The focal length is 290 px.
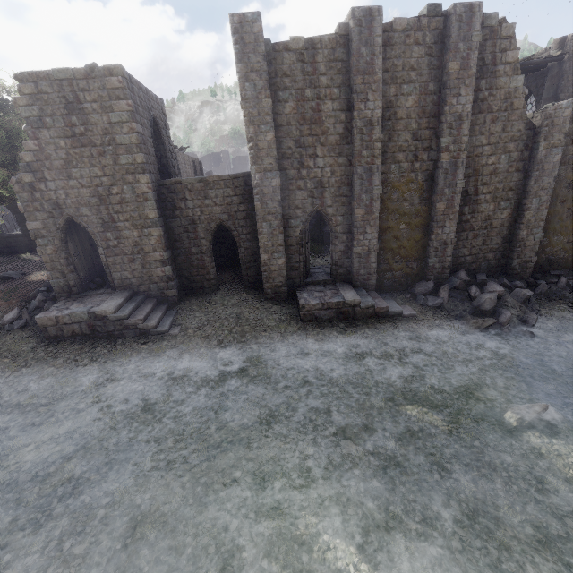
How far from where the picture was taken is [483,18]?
12422 mm

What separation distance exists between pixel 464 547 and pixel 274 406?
6.14 m

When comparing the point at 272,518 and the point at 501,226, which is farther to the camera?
the point at 501,226

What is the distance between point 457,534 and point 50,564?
9342mm

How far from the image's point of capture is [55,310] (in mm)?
13516

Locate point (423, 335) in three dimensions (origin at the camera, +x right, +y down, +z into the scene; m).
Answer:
(6.56, 2.33, 13.68)

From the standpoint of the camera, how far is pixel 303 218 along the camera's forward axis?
15.0 m

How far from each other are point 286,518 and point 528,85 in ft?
94.5

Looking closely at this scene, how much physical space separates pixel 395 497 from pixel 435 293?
11.5m

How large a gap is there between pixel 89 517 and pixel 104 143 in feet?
45.1

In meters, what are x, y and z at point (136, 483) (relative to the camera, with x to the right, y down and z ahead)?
(-4.19, 5.52, 8.01)

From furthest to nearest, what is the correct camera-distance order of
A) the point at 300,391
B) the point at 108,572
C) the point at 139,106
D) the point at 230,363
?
the point at 139,106 > the point at 230,363 > the point at 300,391 > the point at 108,572

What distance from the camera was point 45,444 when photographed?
9156 mm

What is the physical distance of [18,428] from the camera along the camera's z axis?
9656 mm

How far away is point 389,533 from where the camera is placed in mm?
6797

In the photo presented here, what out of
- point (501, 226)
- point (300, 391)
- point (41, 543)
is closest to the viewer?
point (41, 543)

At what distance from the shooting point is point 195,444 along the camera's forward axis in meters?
9.09

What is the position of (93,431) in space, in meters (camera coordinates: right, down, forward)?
(-6.45, 4.83, 9.58)

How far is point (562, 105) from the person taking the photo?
1356 cm

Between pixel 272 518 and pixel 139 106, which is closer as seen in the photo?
pixel 272 518

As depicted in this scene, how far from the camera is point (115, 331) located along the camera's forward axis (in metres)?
13.5

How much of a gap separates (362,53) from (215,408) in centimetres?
1560

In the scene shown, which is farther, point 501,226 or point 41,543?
point 501,226
